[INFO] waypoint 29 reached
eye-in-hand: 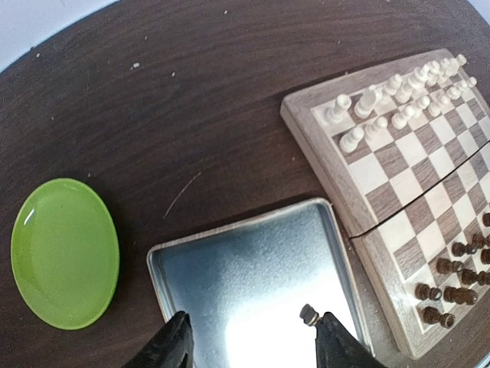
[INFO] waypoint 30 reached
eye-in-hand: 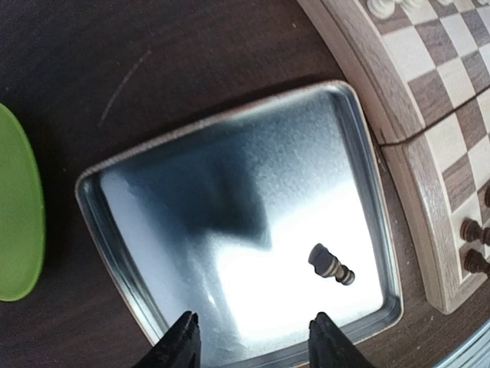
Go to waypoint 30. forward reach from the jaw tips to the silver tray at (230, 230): 0.061 meters
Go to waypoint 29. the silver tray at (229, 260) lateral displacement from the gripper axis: left: 0.021 meters
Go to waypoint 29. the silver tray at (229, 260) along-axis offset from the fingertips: 0.111 meters
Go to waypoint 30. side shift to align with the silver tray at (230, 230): left: 0.014 meters
